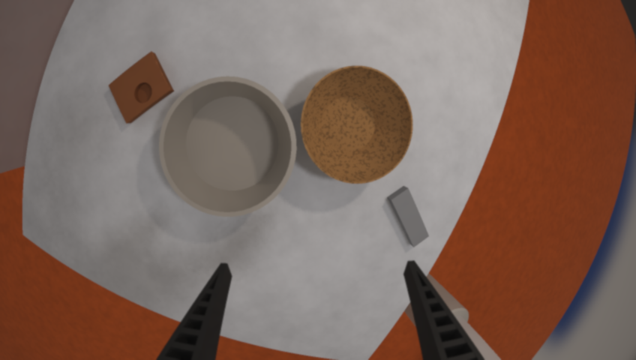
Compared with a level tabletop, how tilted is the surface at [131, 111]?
0 degrees

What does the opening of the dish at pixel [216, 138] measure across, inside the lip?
11.7 cm

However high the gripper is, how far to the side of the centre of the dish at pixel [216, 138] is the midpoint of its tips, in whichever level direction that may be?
7.8 cm

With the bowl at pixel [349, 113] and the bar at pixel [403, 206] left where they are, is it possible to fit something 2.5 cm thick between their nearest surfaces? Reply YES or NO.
YES

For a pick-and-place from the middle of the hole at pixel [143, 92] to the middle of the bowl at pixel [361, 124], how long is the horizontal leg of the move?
22.2 cm

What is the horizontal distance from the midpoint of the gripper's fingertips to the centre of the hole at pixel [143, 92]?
18.9 cm

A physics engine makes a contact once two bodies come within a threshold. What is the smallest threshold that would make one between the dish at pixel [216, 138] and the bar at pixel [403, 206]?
12.9 cm

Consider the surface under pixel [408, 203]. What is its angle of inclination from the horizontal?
0 degrees

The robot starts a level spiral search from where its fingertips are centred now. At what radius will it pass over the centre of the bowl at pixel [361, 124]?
9.5 cm

